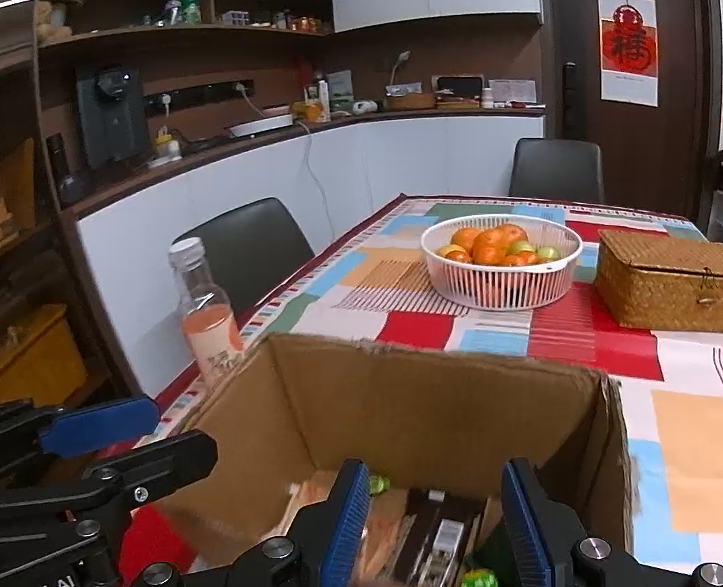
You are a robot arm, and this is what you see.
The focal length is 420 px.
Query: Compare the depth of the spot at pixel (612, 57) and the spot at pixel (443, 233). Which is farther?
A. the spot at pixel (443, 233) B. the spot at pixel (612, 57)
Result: B. the spot at pixel (612, 57)
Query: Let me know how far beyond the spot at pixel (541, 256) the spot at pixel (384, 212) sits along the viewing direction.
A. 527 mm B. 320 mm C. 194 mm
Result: A. 527 mm
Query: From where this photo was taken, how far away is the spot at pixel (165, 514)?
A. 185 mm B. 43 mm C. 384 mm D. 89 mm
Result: A. 185 mm
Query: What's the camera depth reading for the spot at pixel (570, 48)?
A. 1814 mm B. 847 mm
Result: A. 1814 mm
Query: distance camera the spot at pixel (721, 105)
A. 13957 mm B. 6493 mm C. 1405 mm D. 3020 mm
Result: C. 1405 mm
